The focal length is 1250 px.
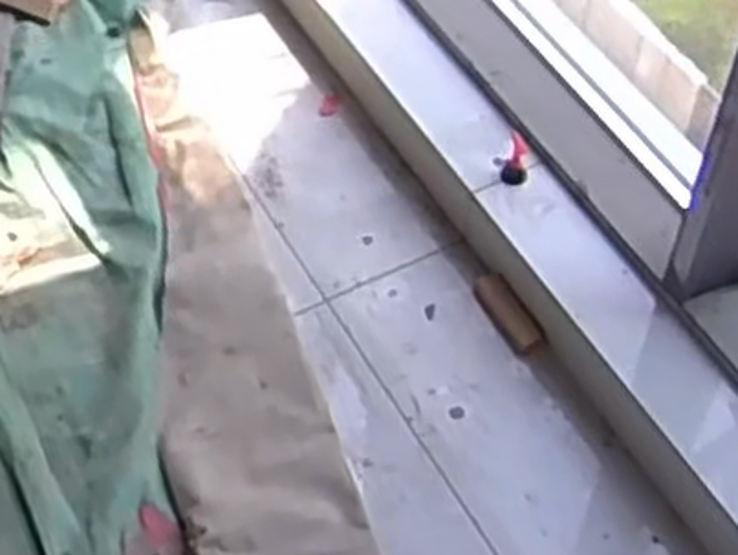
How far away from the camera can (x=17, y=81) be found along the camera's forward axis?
1.673 m

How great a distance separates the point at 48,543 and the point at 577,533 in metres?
0.554

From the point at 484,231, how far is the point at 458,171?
8.1cm

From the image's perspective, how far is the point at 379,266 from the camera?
4.973 feet

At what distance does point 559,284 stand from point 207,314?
1.335 ft

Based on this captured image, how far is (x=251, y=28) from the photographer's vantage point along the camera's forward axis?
174.1cm

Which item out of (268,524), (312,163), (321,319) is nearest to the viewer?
(268,524)

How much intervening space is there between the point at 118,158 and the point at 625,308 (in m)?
0.662

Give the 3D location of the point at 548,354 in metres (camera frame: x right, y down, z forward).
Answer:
(0.208, 0.089, 1.442)

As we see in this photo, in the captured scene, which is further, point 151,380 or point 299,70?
point 299,70

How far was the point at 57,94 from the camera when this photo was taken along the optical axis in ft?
5.435

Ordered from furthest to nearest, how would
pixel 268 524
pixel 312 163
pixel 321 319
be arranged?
pixel 312 163, pixel 321 319, pixel 268 524

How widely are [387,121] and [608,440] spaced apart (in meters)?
0.502

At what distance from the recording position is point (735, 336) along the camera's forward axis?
4.482 ft

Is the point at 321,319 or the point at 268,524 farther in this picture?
the point at 321,319

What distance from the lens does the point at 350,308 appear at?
1.475 metres

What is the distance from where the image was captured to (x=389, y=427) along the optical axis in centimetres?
138.9

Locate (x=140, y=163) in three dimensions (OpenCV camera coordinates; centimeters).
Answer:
(-28.9, -14.4, 158.3)

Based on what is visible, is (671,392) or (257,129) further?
(257,129)

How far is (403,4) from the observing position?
165.6cm

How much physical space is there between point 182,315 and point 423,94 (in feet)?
1.358

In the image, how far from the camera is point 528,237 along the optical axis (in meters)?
1.463

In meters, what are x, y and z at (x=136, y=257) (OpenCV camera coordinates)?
(-0.276, -0.024, 1.488)
